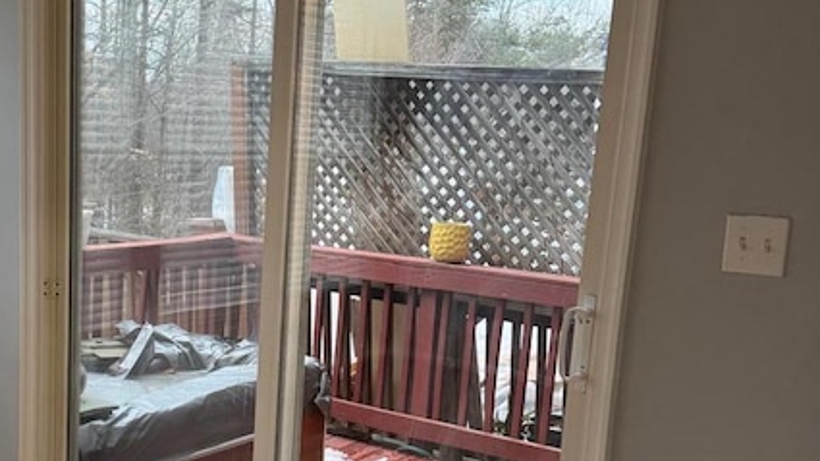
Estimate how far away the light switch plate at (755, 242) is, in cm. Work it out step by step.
Edge pixels: (722, 246), (788, 246)
Physical span ≈ 13.1 cm
Apparent span = 788 − 722 = 66 px
Focal length ≈ 1150 px
Distance = focal length × physical span / apparent span = 1150 × 13.1 / 66 = 228.3 cm
